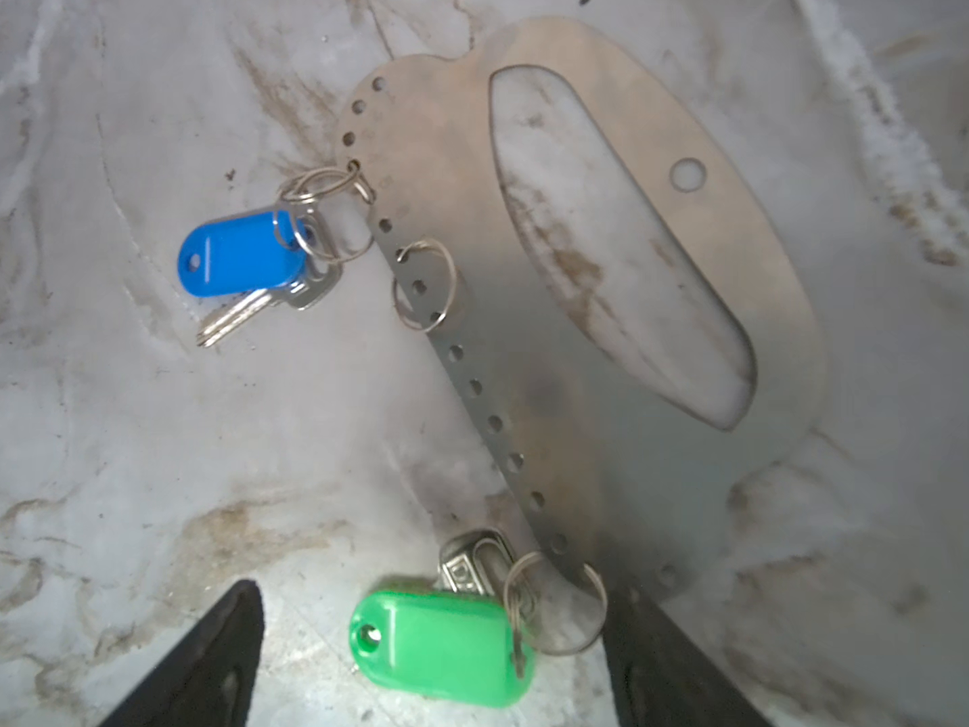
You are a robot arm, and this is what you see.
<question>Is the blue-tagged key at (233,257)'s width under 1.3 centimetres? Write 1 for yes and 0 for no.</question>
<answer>0</answer>
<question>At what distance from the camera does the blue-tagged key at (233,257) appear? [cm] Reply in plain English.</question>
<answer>The range from the camera to the blue-tagged key at (233,257) is 14.2 centimetres.</answer>
